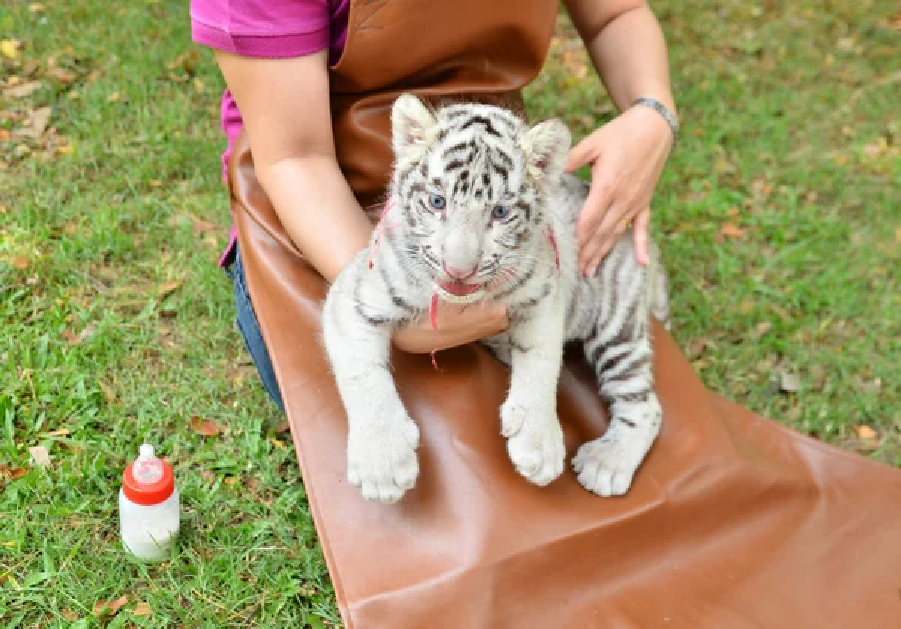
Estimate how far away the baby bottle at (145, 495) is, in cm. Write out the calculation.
Opposite edges: (145, 443), (151, 562)
True size: about 32.3 cm
Apparent size = sqrt((151 - 145)^2 + (562 - 443)^2) = 119 px
Focal length: about 870 px
Depth = focal length * true size / apparent size = 870 * 32.3 / 119 = 236.1 cm
